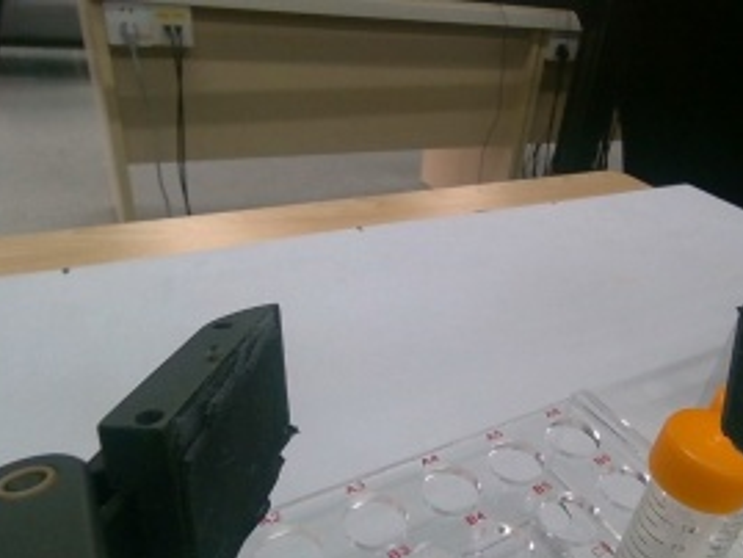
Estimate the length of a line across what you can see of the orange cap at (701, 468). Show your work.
Physical span: about 2.2 cm
Endpoints: (668, 418), (731, 512)
Span in pixels = sqrt((731 - 668)^2 + (512 - 418)^2) = 113 px
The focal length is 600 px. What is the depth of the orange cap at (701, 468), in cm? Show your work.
Distance from the camera = focal length * physical span / span in pixels = 600 * 2.2 / 113 = 11.7 cm
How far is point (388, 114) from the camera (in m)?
1.67
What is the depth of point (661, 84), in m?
1.42
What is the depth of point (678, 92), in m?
1.38
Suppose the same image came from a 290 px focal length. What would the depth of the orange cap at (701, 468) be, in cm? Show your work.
Distance from the camera = focal length * physical span / span in pixels = 290 * 2.2 / 113 = 5.6 cm
